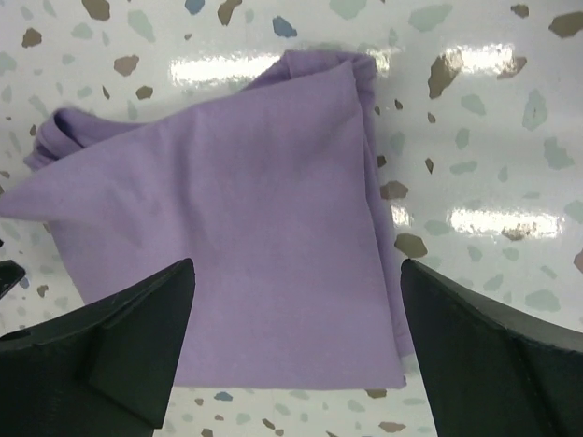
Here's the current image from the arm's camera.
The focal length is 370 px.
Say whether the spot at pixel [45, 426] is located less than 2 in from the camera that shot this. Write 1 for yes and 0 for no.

0

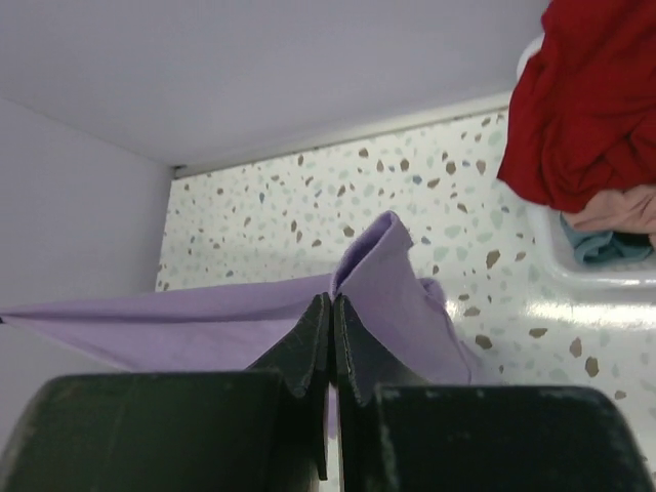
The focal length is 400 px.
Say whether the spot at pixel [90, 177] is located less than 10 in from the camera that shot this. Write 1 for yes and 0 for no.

0

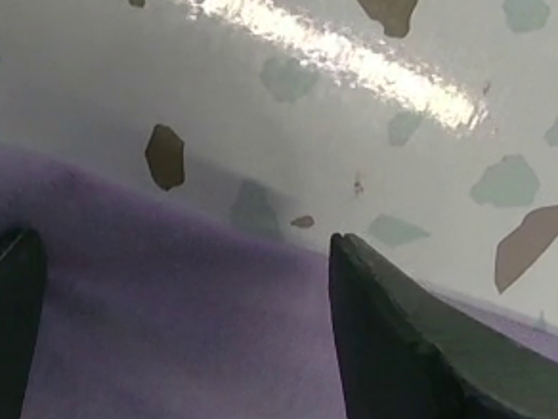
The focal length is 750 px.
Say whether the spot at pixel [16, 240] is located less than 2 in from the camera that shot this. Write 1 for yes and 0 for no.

0

